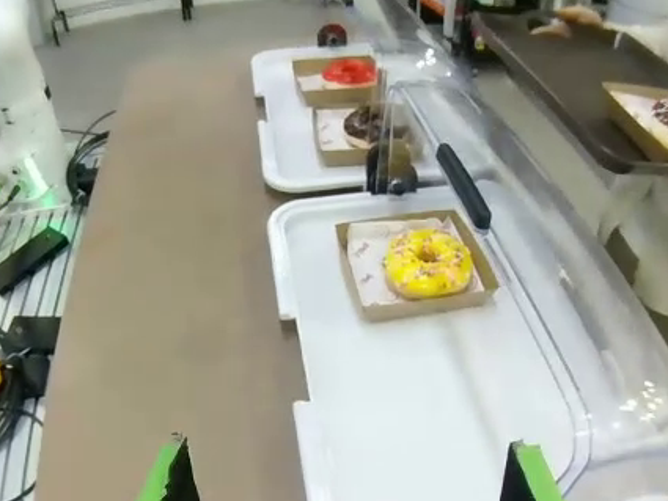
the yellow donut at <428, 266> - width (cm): 9.2
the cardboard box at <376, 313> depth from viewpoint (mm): 558
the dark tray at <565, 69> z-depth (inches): 24.4
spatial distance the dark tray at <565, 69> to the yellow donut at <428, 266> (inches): 12.5
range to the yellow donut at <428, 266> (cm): 57.0
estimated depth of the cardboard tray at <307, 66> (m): 0.950
